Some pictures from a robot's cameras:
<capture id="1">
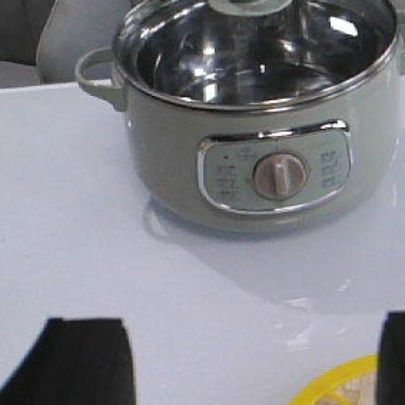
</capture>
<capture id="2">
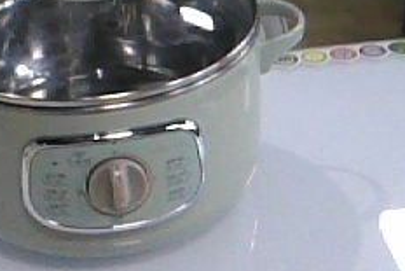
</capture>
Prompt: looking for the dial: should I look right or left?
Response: left

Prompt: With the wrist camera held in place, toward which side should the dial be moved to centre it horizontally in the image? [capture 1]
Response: left

